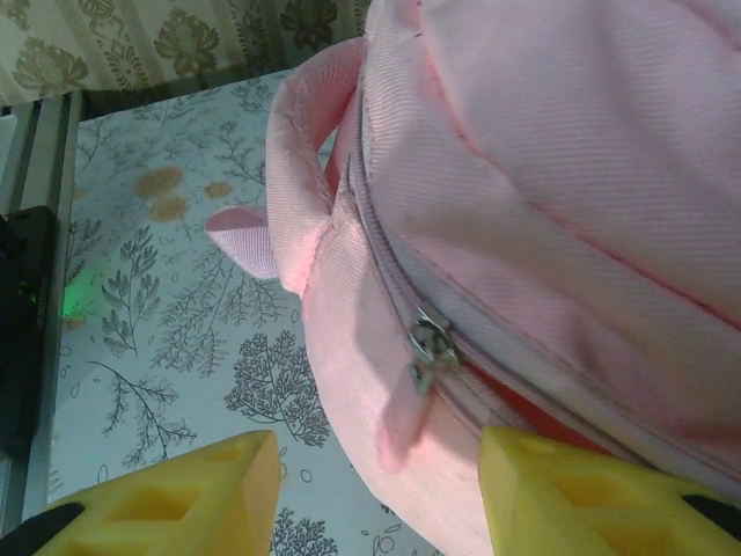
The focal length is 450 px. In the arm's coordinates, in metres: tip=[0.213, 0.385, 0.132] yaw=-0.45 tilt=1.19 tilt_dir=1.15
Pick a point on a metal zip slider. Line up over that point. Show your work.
Metal zip slider: pixel (425, 343)
Going straight down, the gripper lands at: (384, 481)
Offset right in the picture ~ 0.011 m
Offset up in the picture ~ 0.018 m
Picture right, in the arm's axes = (cos(yaw), sin(yaw)) = (cos(-0.45), sin(-0.45)) = (0.900, -0.435)
Picture up, in the arm's axes = (-sin(yaw), cos(yaw)) = (0.435, 0.900)
Move = offset right * picture right + offset up * picture up = 0.011 * (0.900, -0.435) + 0.018 * (0.435, 0.900) = (0.018, 0.011) m
Goal = tip + move = (0.213, 0.385) + (0.018, 0.011) = (0.231, 0.396) m
Length of the move = sqrt(0.018**2 + 0.011**2) = 0.021 m
Lined up before moving (within 0.02 m)? 0.021 >= 0.02, so no
